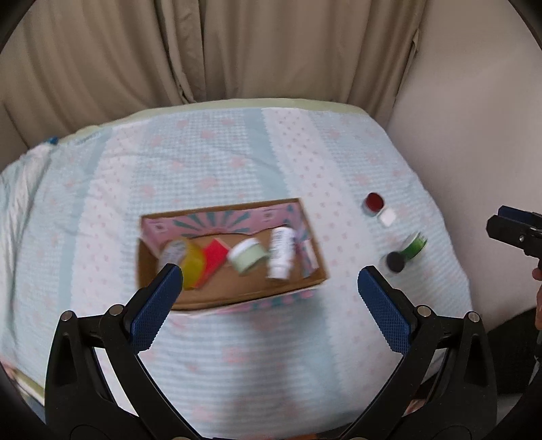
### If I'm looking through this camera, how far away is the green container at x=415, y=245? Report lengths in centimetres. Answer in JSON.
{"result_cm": 42.1}

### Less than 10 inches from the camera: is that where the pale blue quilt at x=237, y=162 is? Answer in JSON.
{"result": false}

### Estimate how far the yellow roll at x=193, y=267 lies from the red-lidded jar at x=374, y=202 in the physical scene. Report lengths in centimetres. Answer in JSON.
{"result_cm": 46.4}

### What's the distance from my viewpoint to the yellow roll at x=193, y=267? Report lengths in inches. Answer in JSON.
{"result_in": 13.8}

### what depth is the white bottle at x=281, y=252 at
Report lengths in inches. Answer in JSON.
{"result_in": 15.9}

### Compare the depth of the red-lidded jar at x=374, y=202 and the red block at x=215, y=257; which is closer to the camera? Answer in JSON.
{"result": "red block"}

